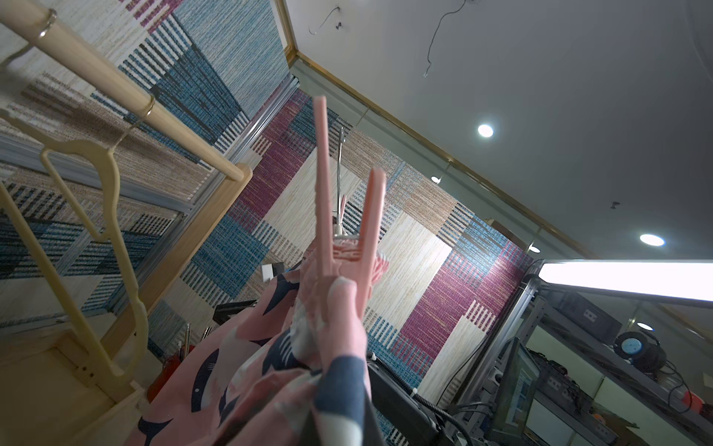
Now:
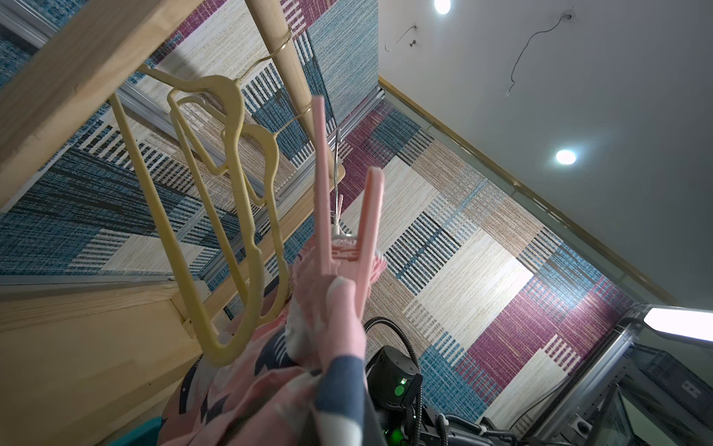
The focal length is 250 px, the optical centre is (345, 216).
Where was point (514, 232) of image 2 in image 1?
[432, 210]
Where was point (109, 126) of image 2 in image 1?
out of view
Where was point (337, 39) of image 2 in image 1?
[221, 24]
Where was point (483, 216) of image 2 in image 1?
[404, 199]
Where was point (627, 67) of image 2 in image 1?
[522, 45]
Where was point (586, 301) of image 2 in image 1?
[497, 265]
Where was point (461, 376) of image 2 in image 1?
[396, 356]
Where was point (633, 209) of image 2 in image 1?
[541, 172]
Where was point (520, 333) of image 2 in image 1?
[444, 305]
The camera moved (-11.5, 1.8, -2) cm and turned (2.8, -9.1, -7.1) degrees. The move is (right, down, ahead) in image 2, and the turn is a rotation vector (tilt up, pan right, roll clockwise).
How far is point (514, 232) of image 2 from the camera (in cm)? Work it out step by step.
In image 1: (432, 210)
Lens distortion: small
With the camera's turn undone = (432, 210) rotated by (-2.8, 9.1, 7.1) degrees = (479, 236)
Shift in x = 479 - 514 = -35 px
Pixels from centre = 479 - 345 = 134 px
Depth = (focal length * move right - pixels from centre * move ahead) / shift = (250 * (-11.5) - 134 * (-2)) / (-35) = (-2875 - (-268)) / (-35) = -2607 / (-35) = 74.5 cm
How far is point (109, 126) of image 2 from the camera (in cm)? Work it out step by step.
In image 1: out of view, so can't triangulate
Depth by eye ≈ 43.8 cm
